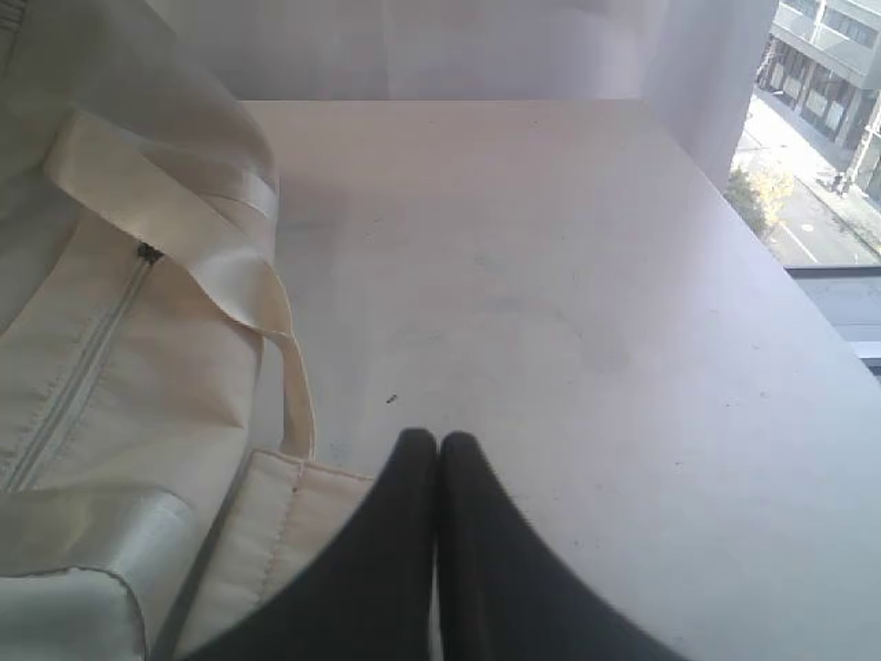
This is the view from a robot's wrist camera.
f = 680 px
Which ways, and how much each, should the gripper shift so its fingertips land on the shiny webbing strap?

6.4 inches to the left / 0.6 inches up / 9.3 inches forward

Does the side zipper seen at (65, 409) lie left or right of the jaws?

left

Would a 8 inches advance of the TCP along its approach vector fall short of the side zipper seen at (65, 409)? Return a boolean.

false

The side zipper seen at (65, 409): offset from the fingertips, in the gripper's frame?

5.3 inches to the left / 2.1 inches down / 4.8 inches forward

